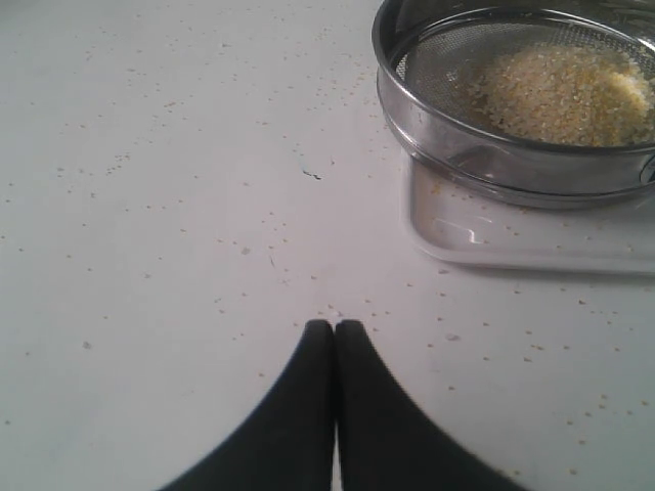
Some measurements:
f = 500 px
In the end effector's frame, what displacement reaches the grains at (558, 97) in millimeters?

right: 136 mm, up: 36 mm, forward: 208 mm

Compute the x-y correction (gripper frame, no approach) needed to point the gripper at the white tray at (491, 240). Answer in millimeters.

right: 88 mm, down: 34 mm

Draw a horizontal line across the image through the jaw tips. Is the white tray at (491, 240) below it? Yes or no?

no

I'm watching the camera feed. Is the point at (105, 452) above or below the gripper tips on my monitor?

below

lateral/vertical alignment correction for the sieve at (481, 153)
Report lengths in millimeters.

right: 77 mm, up: 15 mm

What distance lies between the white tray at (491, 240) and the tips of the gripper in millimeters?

180 mm

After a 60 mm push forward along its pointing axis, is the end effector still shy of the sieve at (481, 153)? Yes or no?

yes

